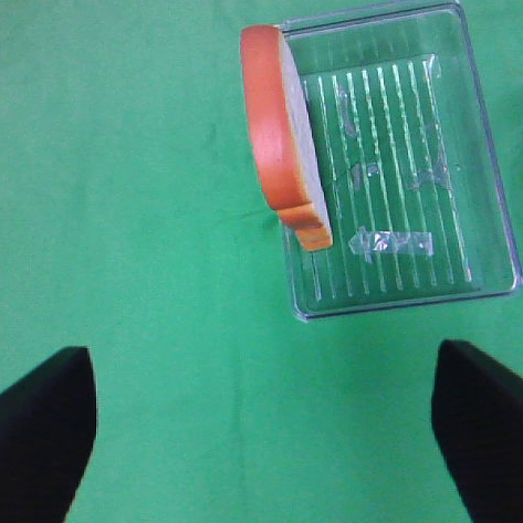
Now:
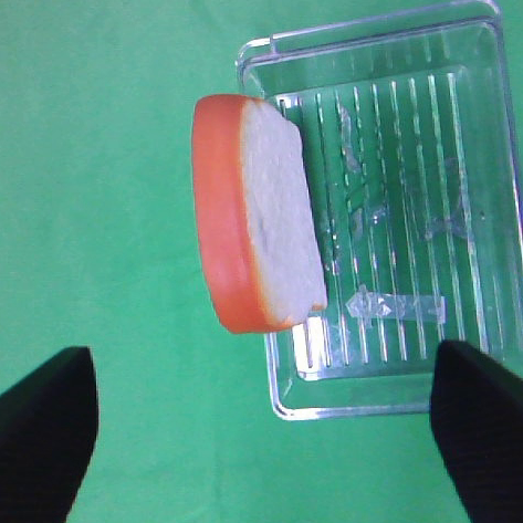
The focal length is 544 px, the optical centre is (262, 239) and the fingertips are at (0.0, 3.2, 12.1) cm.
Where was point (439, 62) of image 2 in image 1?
[415, 52]
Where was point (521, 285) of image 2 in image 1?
[495, 220]
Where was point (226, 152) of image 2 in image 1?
[269, 56]
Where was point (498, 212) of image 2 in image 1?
[470, 163]
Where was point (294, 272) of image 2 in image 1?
[315, 184]
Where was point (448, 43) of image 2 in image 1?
[421, 34]
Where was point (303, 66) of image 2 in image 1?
[307, 48]
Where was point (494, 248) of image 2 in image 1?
[469, 192]
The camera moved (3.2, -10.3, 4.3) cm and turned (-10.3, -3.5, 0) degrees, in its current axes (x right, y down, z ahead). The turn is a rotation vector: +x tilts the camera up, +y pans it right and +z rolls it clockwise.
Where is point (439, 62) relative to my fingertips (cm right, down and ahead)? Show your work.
Same point in image 1: (415, 52)
Lens distortion: small
Corrected for the turn = (415, 52) rotated by (10.3, 3.5, 0) degrees = (466, -71)
Shift in y = -71 - 62 = -133 px
Pixels from centre = -71 - 239 = -310 px
Depth = (focal length * move down - pixels from centre * move ahead) / shift = (544 * (-10.3) - (-310) * 4.3) / (-133) = (-5603.2 - (-1333)) / (-133) = -4270.2 / (-133) = 32.1 cm
Right of the camera ≈ 10.4 cm
Down from the camera ≈ -10.3 cm
From the fingertips = (right, down, depth) - fingertips = (10.4, -10.3, 32.1) - (0.0, 3.2, 12.1) = (10.4, -13.5, 20.0) cm
Would the fingertips close on that exact spot? no
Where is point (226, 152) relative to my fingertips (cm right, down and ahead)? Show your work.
Same point in image 1: (269, 56)
Lens distortion: small
Corrected for the turn = (269, 56) rotated by (10.3, 3.5, 0) degrees = (304, -62)
Shift in y = -62 - 152 = -214 px
Pixels from centre = -62 - 239 = -301 px
Depth = (focal length * move down - pixels from centre * move ahead) / shift = (544 * (-10.3) - (-301) * 4.3) / (-214) = (-5603.2 - (-1294.3)) / (-214) = -4308.9 / (-214) = 20.1 cm
Right of the camera = (x - centre x) * depth / focal length = (226 - 262) * 20.1 / 544 = -1.3 cm
Down from the camera = (y - centre y) * depth / focal length = (152 - 239) * 20.1 / 544 = -3.2 cm
From the fingertips = (right, down, depth) - fingertips = (-1.3, -3.2, 20.1) - (0.0, 3.2, 12.1) = (-1.3, -6.4, 8.0) cm
Would the fingertips close on that exact spot? no
